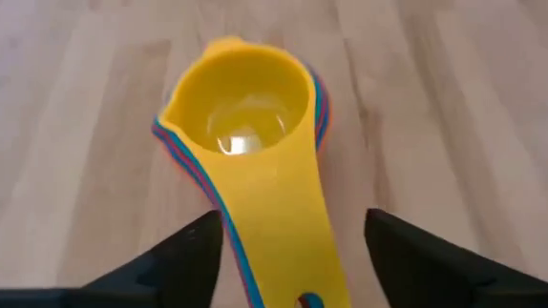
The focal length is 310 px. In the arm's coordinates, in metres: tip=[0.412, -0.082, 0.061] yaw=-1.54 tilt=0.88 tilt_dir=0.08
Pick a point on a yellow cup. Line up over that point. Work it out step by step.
Yellow cup: pixel (241, 124)
Where the gripper would land: (294, 229)
Gap right in the image: about -0.024 m
Gap up in the image: about 0.061 m
Image right, in the arm's axes = (cos(yaw), sin(yaw)) = (cos(-1.54), sin(-1.54)) = (0.031, -1.000)
Image up, in the arm's axes = (-sin(yaw), cos(yaw)) = (1.000, 0.031)
Move = gap right * image right + gap up * image up = -0.024 * (0.031, -1.000) + 0.061 * (1.000, 0.031) = (0.060, 0.026) m
Target = tip + move = (0.412, -0.082) + (0.060, 0.026) = (0.472, -0.056) m
Distance to move = sqrt(0.060^2 + 0.026^2) = 0.065 m
Lined up already (within 0.02 m)? 0.065 >= 0.02, so no
